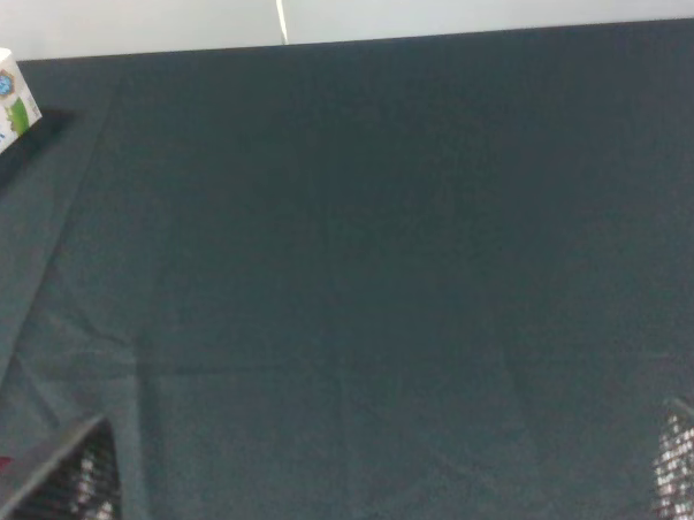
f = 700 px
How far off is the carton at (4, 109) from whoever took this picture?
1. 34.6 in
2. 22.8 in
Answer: 2
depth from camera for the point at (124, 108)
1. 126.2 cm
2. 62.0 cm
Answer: 2
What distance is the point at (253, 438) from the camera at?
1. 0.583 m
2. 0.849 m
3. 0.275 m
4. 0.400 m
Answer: 4
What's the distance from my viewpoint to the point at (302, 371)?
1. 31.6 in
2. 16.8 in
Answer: 2
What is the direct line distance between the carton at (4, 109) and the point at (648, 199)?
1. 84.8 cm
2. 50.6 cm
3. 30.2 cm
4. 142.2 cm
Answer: 2
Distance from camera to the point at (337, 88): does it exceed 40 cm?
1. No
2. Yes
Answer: 2
